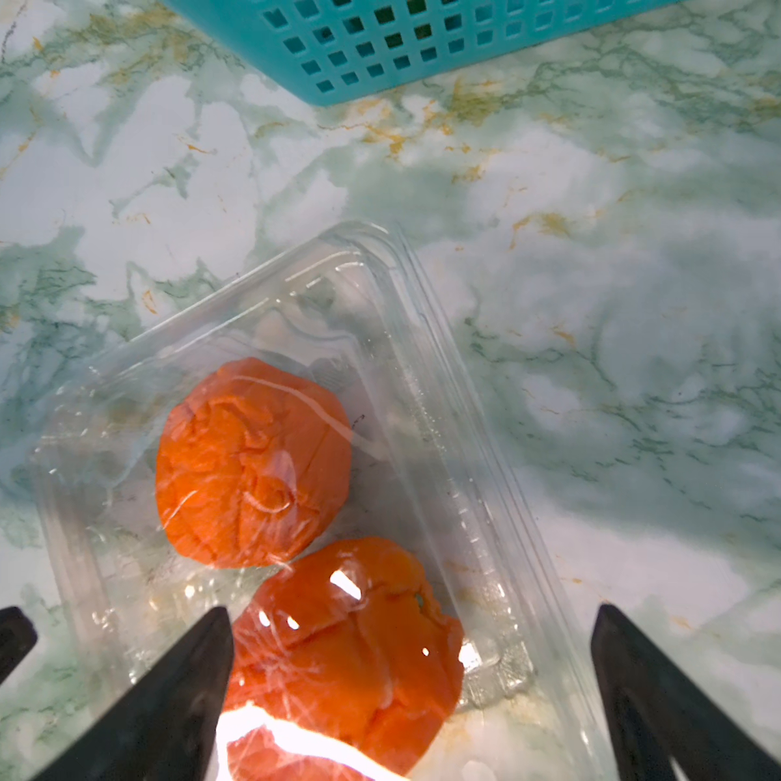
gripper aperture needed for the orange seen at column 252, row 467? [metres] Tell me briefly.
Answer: About 0.067m across.
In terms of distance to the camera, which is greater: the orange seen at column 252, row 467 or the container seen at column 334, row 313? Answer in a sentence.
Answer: It's the container.
